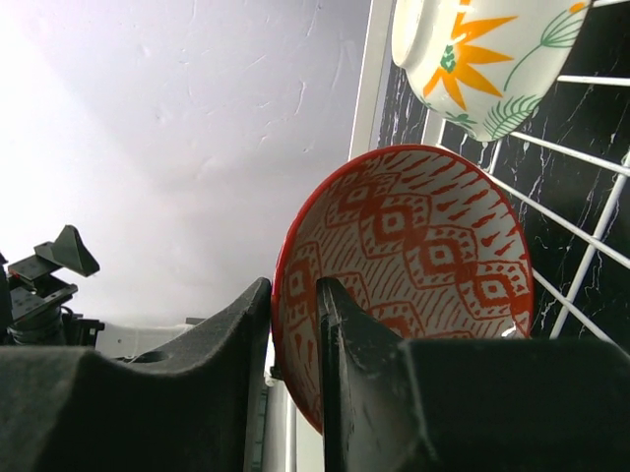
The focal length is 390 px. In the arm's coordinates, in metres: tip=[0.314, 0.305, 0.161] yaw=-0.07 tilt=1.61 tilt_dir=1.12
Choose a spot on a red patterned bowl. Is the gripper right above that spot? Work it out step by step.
Red patterned bowl: at (418, 235)
Going straight down, the gripper lands at: (294, 283)
Offset right in the picture ≈ 0.005 m
Offset up in the picture ≈ 0.043 m
Picture right, in the arm's axes = (cos(yaw), sin(yaw)) = (cos(-0.07), sin(-0.07)) = (0.998, -0.070)
Picture up, in the arm's axes = (-sin(yaw), cos(yaw)) = (0.070, 0.998)
Move = offset right × picture right + offset up × picture up = 0.005 × (0.998, -0.070) + 0.043 × (0.070, 0.998) = (0.008, 0.043) m
New position = tip + move = (0.314, 0.305) + (0.008, 0.043) = (0.322, 0.348) m
Distance to move = √(0.008² + 0.043²) = 0.044 m
Lined up (within 0.02 m)? 0.044 ≥ 0.02, so no
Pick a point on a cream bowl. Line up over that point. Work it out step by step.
Cream bowl: at (482, 61)
Going straight down, the gripper lands at: (294, 283)
Offset right in the picture ≈ 0.085 m
Offset up in the picture ≈ 0.049 m
Picture right, in the arm's axes = (cos(yaw), sin(yaw)) = (cos(-0.07), sin(-0.07)) = (0.998, -0.070)
Picture up, in the arm's axes = (-sin(yaw), cos(yaw)) = (0.070, 0.998)
Move = offset right × picture right + offset up × picture up = 0.085 × (0.998, -0.070) + 0.049 × (0.070, 0.998) = (0.088, 0.043) m
New position = tip + move = (0.314, 0.305) + (0.088, 0.043) = (0.402, 0.348) m
Distance to move = √(0.088² + 0.043²) = 0.098 m
Lined up to begin with (within 0.02 m)? 0.098 ≥ 0.02, so no
